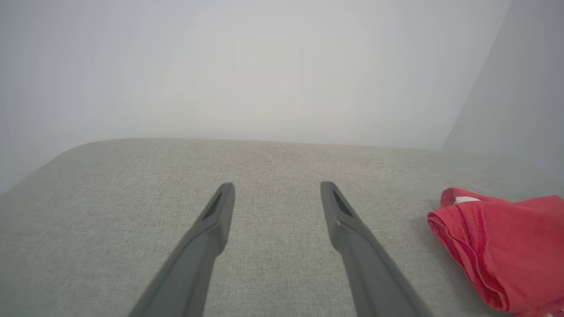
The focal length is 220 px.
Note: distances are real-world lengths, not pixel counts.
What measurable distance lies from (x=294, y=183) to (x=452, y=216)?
18.8 cm

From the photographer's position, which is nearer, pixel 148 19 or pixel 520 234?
pixel 520 234

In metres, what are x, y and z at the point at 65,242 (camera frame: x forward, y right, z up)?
(0.210, -0.222, -0.094)

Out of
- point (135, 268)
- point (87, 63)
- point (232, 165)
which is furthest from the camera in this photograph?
point (87, 63)

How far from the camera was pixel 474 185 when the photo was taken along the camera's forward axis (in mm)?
351

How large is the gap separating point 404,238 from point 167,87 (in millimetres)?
568

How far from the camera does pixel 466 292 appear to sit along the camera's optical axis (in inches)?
7.62

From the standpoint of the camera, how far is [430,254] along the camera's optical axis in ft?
0.737

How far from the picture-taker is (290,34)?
19.48 inches

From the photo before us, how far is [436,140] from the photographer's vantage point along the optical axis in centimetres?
70.0

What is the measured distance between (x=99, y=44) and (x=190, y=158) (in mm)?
365

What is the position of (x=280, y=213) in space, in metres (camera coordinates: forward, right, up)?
(0.260, -0.001, -0.075)

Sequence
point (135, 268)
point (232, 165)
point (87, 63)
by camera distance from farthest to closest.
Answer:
point (87, 63) > point (232, 165) > point (135, 268)

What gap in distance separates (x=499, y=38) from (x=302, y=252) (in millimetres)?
787

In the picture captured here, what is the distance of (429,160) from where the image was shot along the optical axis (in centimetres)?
42.5

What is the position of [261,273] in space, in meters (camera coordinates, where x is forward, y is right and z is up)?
(0.197, -0.018, -0.112)

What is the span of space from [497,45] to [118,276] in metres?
0.929

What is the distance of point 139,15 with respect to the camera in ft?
1.444

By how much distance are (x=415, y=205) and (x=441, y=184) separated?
9.4cm

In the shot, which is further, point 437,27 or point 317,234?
point 437,27

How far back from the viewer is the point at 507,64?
60.0 centimetres

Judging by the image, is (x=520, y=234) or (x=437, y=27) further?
(x=437, y=27)

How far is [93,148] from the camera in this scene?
1.313ft
